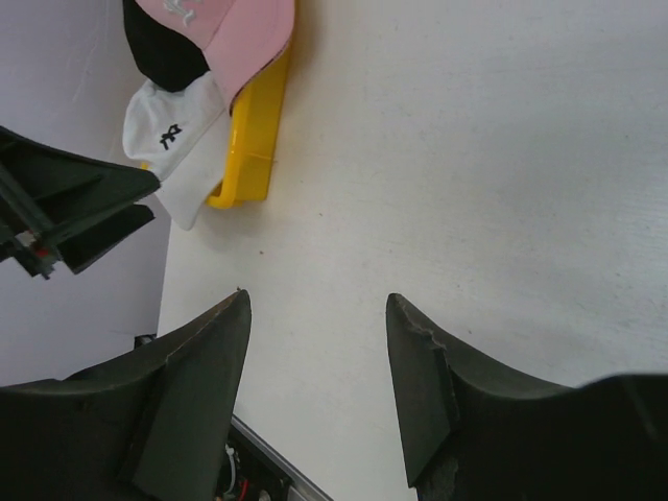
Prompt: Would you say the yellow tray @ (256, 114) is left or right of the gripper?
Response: Left.

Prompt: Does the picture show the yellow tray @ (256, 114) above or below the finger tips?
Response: Above.

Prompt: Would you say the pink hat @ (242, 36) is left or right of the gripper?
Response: Left.

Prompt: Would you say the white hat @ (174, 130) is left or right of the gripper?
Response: Left.

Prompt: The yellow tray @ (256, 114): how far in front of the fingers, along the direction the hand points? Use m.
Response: 0.313m.

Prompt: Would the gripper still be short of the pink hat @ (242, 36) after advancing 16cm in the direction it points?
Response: Yes.

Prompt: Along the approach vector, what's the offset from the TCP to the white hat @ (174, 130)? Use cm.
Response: 34.2cm.

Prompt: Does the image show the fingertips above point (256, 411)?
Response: Yes.

